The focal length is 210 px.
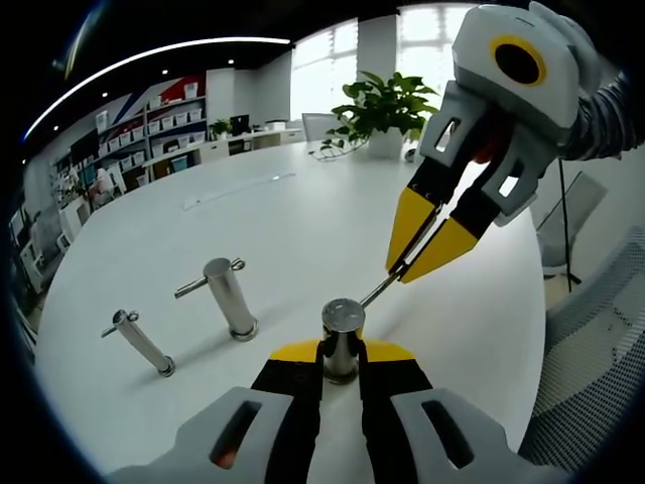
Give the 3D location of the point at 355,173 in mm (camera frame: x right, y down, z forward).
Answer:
(52, -193, 539)

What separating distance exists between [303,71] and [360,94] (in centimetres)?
359.4

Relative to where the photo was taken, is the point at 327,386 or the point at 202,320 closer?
the point at 327,386

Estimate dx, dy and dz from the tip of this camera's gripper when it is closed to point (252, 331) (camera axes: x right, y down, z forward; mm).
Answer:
(-68, 6, 31)

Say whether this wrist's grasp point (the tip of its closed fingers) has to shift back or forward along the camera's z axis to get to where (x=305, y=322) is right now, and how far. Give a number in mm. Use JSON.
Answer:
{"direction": "forward", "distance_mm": 47}

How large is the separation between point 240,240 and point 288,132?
125.68 inches

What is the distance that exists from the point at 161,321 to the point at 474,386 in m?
0.269

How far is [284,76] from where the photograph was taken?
129.98 inches

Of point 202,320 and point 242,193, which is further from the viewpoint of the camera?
point 242,193

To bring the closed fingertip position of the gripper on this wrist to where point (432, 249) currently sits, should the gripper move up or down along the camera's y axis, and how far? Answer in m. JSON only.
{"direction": "up", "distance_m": 0.057}

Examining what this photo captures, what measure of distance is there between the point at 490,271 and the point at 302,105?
4.198 metres

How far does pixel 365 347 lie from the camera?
0.095 metres

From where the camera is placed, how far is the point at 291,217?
31.5 cm

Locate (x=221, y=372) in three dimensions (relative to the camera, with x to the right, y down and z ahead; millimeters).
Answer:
(-82, 89, 117)

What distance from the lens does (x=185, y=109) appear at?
3096 millimetres

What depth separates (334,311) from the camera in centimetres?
9.6

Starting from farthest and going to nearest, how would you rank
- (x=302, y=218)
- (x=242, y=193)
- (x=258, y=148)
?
1. (x=258, y=148)
2. (x=242, y=193)
3. (x=302, y=218)

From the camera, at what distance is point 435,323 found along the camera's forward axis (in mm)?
159

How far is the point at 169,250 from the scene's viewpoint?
0.776 feet

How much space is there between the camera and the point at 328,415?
0.100m

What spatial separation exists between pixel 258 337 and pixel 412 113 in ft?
2.642

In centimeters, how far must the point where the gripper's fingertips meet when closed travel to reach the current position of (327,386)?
3.4

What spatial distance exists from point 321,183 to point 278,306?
1.146ft

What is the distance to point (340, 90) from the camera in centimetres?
265.6

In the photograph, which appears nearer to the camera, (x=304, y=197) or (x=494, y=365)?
(x=494, y=365)

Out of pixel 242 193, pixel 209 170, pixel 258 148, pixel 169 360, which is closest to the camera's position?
pixel 169 360

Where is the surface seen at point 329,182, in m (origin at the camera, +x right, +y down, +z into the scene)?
(-0.015, -0.149, 0.470)
